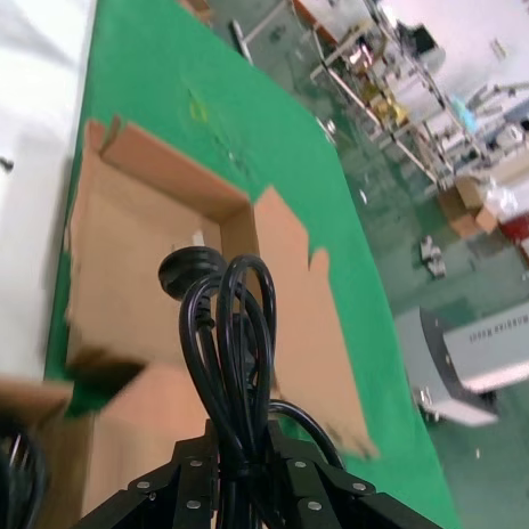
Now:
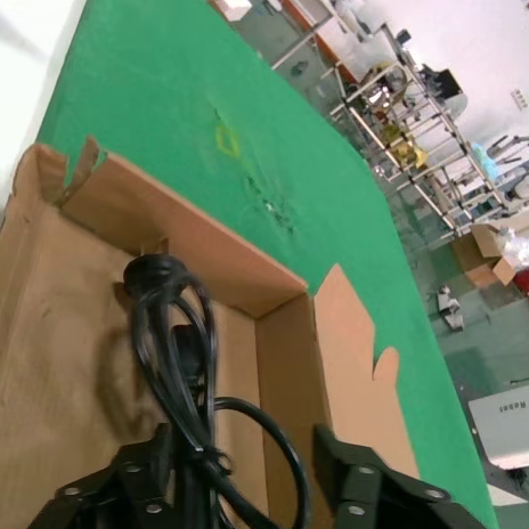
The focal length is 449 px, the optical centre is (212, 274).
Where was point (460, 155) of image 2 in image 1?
[439, 109]
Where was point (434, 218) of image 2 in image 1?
[418, 173]
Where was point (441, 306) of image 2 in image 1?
[424, 255]
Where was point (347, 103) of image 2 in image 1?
[326, 65]
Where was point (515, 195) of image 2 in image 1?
[496, 145]
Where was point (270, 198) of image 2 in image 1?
[231, 149]
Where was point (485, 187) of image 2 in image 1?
[465, 139]
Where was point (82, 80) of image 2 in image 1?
[100, 78]
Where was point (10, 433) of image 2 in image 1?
[93, 260]
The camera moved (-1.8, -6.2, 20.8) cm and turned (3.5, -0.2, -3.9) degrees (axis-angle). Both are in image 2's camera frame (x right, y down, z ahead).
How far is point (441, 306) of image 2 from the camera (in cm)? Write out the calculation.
Same point in image 1: (424, 255)
Lens distortion: small
Without the rotation = (424, 255) rotated by (-3.5, 0.2, 3.9) degrees = (426, 297)
Disparity in x = 426 - 441 = -15 px
Pixels from centre = 426 - 212 = 214 px
Depth = (focal length * move right - pixels from centre * move ahead) / disparity = (449 * (-1.8) - 214 * 20.8) / (-15) = (-808.2 - 4451.2) / (-15) = -5259.4 / (-15) = 350.6 cm
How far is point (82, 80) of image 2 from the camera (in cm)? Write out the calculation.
Same point in image 1: (100, 78)
Lens distortion: small
Without the rotation = (100, 78) rotated by (-3.5, 0.2, 3.9) degrees = (117, 103)
Disparity in x = 117 - 82 = 35 px
Pixels from centre = 117 - 212 = -95 px
Depth = (focal length * move right - pixels from centre * move ahead) / disparity = (449 * (-1.8) - (-95) * 20.8) / 35 = (-808.2 - (-1976)) / 35 = 1167.8 / 35 = 33.4 cm
